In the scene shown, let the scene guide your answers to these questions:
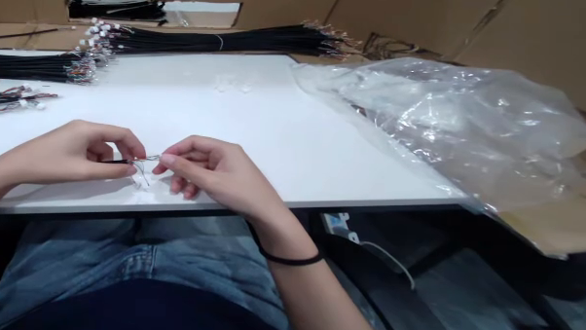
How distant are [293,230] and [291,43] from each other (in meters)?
0.566

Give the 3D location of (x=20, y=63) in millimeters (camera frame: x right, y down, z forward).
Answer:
(-385, -193, 328)

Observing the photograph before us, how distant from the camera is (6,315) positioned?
27.8 centimetres

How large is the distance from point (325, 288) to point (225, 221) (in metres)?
0.173

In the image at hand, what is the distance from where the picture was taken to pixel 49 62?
0.349 meters

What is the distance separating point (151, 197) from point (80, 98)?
23.2 centimetres

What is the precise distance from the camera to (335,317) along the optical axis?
304 millimetres

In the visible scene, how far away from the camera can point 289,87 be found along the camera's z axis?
541mm

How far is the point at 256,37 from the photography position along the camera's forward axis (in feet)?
2.136

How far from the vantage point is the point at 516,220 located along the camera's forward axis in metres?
0.428

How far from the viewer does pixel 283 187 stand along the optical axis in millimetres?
370

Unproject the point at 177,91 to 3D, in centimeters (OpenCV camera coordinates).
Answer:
(-16.3, -14.5, 43.7)

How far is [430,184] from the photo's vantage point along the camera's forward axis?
0.433 metres

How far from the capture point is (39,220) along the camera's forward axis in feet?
1.072

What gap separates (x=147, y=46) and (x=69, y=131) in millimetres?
390

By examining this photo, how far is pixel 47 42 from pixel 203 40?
0.311 metres

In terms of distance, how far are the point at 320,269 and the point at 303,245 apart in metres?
0.029

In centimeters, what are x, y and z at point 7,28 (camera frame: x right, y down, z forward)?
(-54.9, -36.2, 42.2)
